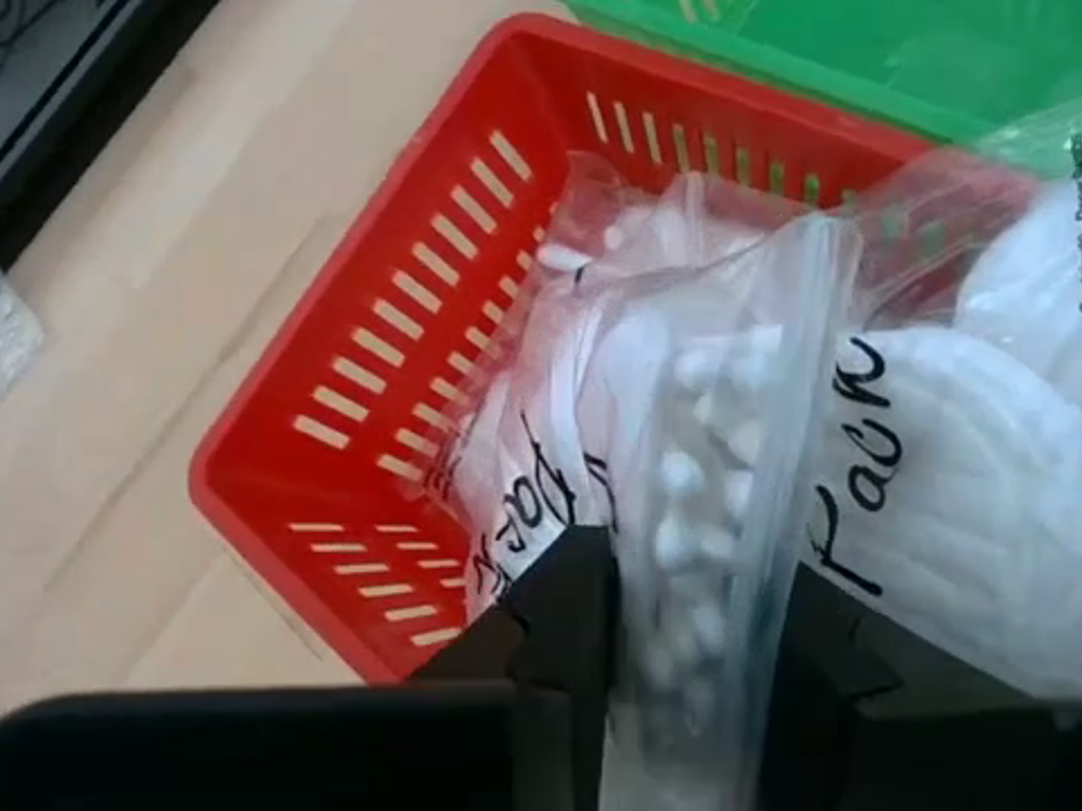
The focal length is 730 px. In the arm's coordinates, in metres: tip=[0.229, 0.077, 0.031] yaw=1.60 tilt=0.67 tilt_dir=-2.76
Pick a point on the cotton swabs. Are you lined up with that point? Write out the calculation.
Cotton swabs: at (686, 460)
Where the gripper would land if lowered straight down: (657, 539)
Error right in the image ~ 0.009 m
Error up in the image ~ 0.006 m
Image right, in the arm's axes = (cos(yaw), sin(yaw)) = (cos(1.60), sin(1.60)) = (-0.029, 1.000)
Image up, in the arm's axes = (-sin(yaw), cos(yaw)) = (-1.000, -0.029)
Move = error right * image right + error up * image up = 0.009 * (-0.029, 1.000) + 0.006 * (-1.000, -0.029) = (-0.006, 0.009) m
New position = tip + move = (0.229, 0.077) + (-0.006, 0.009) = (0.223, 0.086) m
Length of the move = sqrt((-0.006)**2 + 0.009**2) = 0.011 m
Lined up (within 0.02 m)? 0.011 < 0.02, so yes
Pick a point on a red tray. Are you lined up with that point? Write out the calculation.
Red tray: at (370, 339)
Where the gripper would land if lowered straight down: (657, 539)
Error right in the image ~ -0.060 m
Error up in the image ~ 0.044 m
Image right, in the arm's axes = (cos(yaw), sin(yaw)) = (cos(1.60), sin(1.60)) = (-0.029, 1.000)
Image up, in the arm's axes = (-sin(yaw), cos(yaw)) = (-1.000, -0.029)
Move = error right * image right + error up * image up = -0.060 * (-0.029, 1.000) + 0.044 * (-1.000, -0.029) = (-0.042, -0.061) m
New position = tip + move = (0.229, 0.077) + (-0.042, -0.061) = (0.187, 0.016) m
Length of the move = sqrt((-0.042)**2 + (-0.061)**2) = 0.074 m
Lined up (within 0.02 m)? 0.074 >= 0.02, so no
